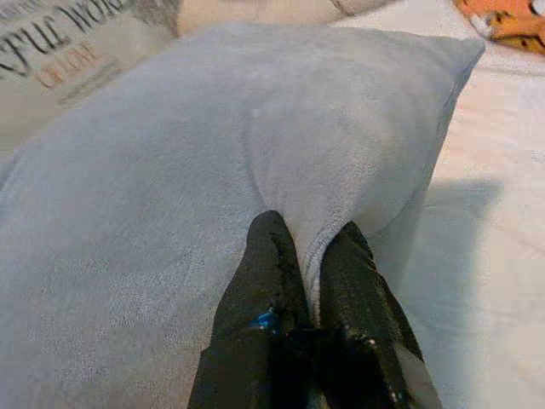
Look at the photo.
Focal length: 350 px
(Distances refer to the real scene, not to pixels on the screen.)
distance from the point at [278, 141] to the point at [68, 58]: 0.80 m.
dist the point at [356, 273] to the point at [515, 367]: 0.23 m.
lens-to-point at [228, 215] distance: 0.11 m.
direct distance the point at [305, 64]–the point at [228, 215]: 0.09 m.
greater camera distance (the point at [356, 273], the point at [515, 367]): The point at [515, 367].
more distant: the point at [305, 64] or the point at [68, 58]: The point at [68, 58].
